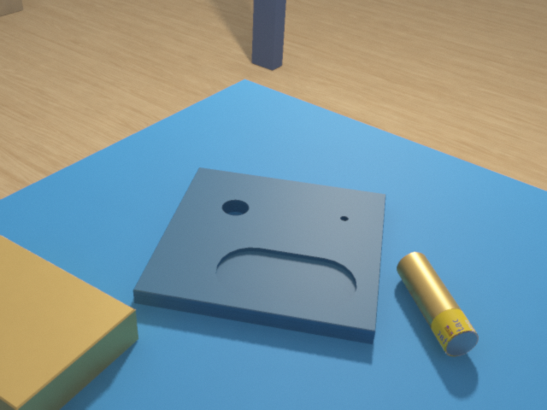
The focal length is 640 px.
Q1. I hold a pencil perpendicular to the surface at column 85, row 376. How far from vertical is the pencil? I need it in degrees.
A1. Approx. 90°.

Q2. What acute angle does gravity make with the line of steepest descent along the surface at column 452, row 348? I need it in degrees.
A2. Approx. 0°.

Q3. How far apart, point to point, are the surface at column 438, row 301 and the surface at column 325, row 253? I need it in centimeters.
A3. Approx. 8.1 cm.

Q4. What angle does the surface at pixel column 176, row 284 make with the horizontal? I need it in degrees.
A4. Approx. 0°.

